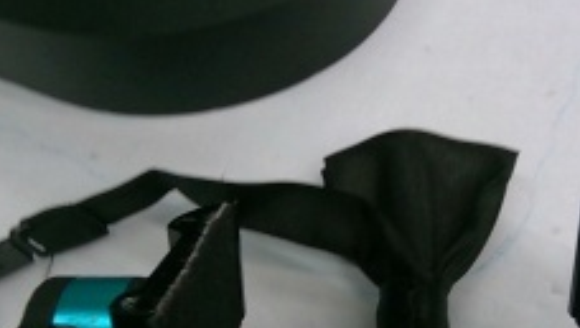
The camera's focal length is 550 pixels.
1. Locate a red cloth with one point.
I can't tell, because I don't see any red cloth.
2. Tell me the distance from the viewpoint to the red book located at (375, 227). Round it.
This image doesn't seem to have a red book in it.
